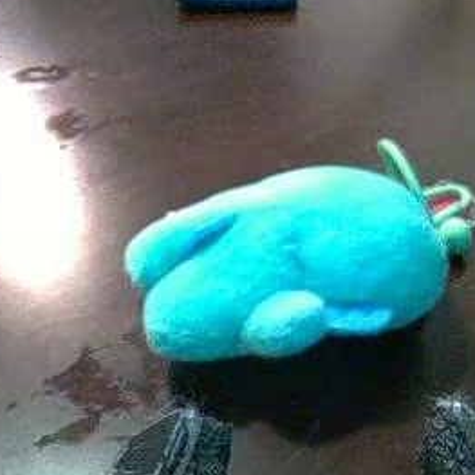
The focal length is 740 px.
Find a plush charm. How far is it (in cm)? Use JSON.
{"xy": [295, 257], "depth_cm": 20.8}
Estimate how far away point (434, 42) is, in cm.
37.6
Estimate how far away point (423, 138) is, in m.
0.31
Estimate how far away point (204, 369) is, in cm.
22.8
